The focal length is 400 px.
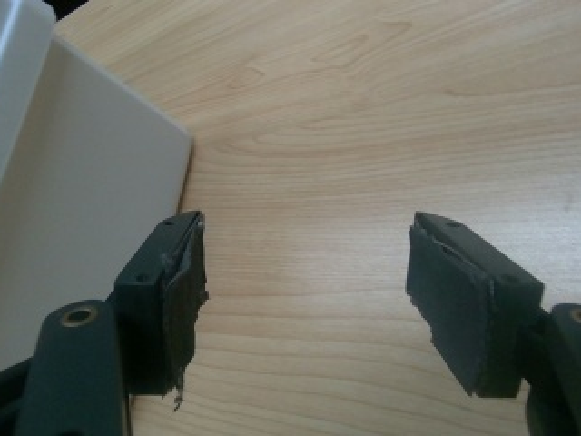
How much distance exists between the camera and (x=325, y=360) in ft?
0.619

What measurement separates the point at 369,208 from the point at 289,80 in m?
0.108

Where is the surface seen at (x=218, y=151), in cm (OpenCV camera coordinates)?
(-5.0, -4.6, 27.0)

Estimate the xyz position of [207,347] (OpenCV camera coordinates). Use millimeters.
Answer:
(-48, 75, 225)

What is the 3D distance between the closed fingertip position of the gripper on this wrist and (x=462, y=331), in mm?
47

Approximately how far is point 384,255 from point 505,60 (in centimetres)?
10.8

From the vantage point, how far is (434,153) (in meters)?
0.192

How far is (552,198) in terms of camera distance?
162mm

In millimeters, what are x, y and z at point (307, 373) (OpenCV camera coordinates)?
(8, 75, 191)

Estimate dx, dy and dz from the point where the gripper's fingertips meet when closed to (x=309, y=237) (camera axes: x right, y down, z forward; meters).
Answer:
(0.006, 0.002, 0.101)

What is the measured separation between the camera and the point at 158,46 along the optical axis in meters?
0.354

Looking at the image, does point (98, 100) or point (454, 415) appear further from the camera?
point (98, 100)

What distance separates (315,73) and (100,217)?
0.154 meters

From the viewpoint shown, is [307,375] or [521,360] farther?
[307,375]

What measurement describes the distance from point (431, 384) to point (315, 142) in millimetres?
138

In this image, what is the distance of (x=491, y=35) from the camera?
0.196m

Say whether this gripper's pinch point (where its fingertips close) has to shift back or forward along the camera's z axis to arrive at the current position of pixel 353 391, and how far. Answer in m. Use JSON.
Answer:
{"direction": "forward", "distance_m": 0.066}

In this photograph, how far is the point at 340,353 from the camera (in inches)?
7.32

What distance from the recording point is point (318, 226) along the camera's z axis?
0.697 ft

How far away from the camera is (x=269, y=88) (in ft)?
0.865

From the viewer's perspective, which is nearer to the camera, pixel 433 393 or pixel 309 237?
pixel 433 393

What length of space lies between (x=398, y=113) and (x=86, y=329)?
18.6cm

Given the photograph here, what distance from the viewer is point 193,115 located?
0.297 metres

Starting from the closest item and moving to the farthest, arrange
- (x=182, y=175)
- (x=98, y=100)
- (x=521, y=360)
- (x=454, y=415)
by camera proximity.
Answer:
(x=521, y=360) < (x=454, y=415) < (x=98, y=100) < (x=182, y=175)

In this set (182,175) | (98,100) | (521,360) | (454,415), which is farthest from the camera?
(182,175)

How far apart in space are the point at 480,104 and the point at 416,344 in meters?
0.114

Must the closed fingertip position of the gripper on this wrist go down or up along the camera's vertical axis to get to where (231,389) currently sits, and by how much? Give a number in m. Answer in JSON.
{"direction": "down", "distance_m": 0.084}
